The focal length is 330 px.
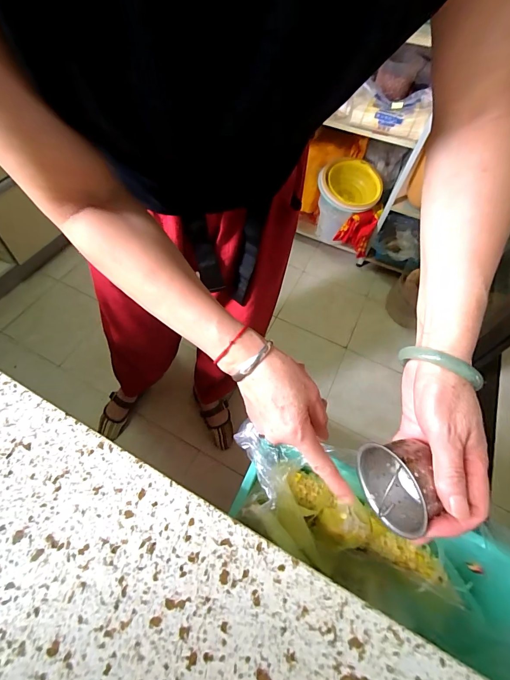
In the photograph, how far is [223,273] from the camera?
0.543 meters

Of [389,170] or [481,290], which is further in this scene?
[389,170]

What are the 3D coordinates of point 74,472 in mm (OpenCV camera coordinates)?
(-161, 116, 294)

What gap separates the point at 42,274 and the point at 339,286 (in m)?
1.289

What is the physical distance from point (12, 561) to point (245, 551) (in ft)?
0.597

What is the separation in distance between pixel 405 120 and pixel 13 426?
129.5 centimetres

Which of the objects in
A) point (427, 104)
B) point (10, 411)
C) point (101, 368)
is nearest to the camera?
point (10, 411)

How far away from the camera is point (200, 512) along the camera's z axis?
289 millimetres

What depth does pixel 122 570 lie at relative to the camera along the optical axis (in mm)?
264

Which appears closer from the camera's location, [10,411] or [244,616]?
[244,616]

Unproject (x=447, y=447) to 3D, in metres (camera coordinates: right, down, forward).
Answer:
(0.148, 0.082, 0.272)

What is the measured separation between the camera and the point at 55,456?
299 millimetres

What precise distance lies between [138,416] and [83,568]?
86.3 centimetres

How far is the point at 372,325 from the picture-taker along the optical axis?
4.568ft

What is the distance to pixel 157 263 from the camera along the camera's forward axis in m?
0.293

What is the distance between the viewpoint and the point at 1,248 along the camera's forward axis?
1.150 metres

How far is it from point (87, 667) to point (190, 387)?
0.951 meters

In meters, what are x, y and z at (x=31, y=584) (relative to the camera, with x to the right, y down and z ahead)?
(-0.170, 0.183, 0.253)

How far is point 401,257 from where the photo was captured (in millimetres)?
1352

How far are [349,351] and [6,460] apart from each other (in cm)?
112.2

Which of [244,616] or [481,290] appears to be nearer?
[244,616]

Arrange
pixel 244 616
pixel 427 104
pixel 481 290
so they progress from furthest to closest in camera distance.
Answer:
pixel 427 104 → pixel 481 290 → pixel 244 616

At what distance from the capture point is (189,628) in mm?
252
